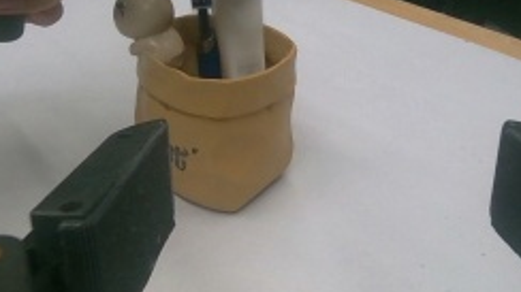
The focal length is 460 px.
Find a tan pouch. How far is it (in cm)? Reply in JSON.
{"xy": [227, 114], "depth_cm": 20.1}
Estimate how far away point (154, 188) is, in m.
0.085
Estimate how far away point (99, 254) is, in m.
0.063
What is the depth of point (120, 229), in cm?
7.0
